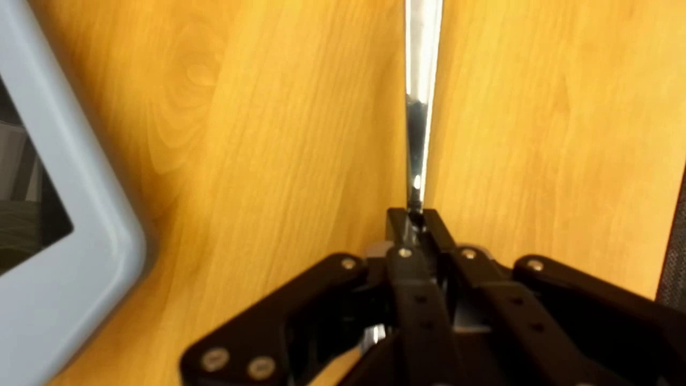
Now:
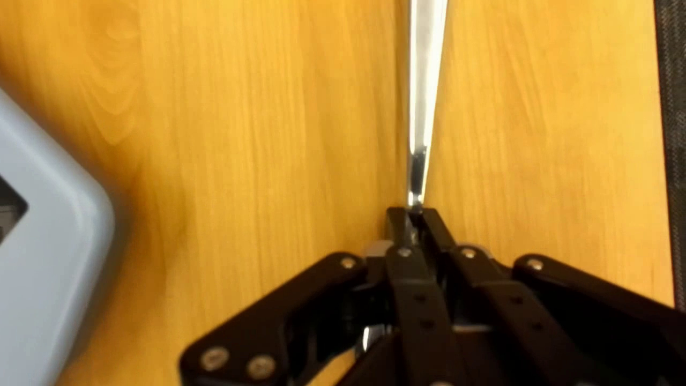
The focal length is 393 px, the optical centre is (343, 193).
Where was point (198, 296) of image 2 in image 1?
[189, 337]
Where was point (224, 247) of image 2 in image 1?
[228, 300]
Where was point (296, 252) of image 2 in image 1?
hidden
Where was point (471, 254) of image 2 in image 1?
on the gripper
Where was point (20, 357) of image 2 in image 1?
[16, 362]
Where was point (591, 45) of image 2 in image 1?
[611, 230]
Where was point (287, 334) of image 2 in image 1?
on the gripper
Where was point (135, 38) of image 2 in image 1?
[211, 86]
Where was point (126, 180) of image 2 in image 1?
[159, 209]
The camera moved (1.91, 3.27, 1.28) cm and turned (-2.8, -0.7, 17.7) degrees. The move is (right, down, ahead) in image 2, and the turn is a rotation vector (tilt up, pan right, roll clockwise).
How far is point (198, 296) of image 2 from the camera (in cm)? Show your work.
In image 1: (189, 337)
Lens distortion: small
Corrected for the turn = (189, 337) rotated by (2.8, 0.7, -17.7) degrees = (244, 353)
Parallax in y = 353 - 296 = 57 px
Pixels from centre = 353 - 193 = 160 px
Depth = (focal length * move down - pixels from centre * move ahead) / parallax = (393 * 3.27 - 160 * 1.28) / 57 = (1285.11 - 204.8) / 57 = 1080.31 / 57 = 19.0 cm
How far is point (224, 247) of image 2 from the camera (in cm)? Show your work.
In image 1: (228, 300)
Lens distortion: small
Corrected for the turn = (228, 300) rotated by (2.8, 0.7, -17.7) degrees = (269, 308)
Parallax in y = 308 - 247 = 61 px
Pixels from centre = 308 - 193 = 115 px
Depth = (focal length * move down - pixels from centre * move ahead) / parallax = (393 * 3.27 - 115 * 1.28) / 61 = (1285.11 - 147.2) / 61 = 1137.91 / 61 = 18.7 cm
